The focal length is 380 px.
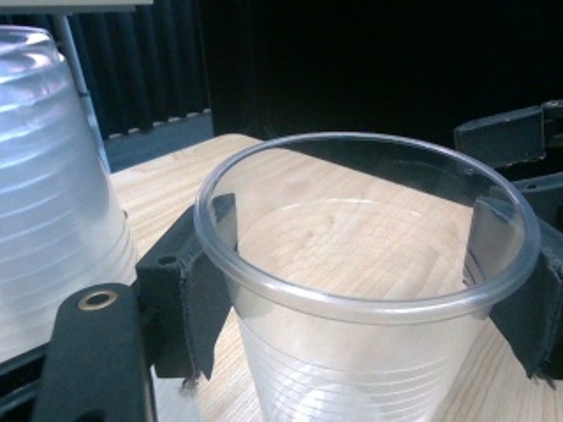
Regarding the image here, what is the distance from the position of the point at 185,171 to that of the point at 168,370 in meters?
0.409

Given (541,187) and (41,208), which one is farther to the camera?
(541,187)

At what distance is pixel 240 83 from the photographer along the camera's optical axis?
1393 millimetres

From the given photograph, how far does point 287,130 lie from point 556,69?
0.865 m

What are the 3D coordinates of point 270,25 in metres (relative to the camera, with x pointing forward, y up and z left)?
(1.236, 0.598, 0.035)

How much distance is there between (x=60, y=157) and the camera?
0.302 ft

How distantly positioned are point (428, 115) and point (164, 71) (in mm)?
1752

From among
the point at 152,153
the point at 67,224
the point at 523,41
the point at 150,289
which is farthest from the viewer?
the point at 152,153

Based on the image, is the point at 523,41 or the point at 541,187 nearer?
the point at 541,187

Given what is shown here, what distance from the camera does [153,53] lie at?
2188mm

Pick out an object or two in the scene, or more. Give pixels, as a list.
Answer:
- single clear ribbed plastic cup (359, 291)

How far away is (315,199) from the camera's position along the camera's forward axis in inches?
4.37

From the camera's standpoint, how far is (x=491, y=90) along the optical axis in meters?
0.868

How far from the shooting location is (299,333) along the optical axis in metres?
0.065

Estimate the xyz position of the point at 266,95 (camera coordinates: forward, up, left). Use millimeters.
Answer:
(1396, 418, 51)

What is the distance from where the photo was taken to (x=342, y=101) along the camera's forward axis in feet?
3.854

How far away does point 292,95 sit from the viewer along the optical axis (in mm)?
1315

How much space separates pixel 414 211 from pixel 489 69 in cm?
93.2
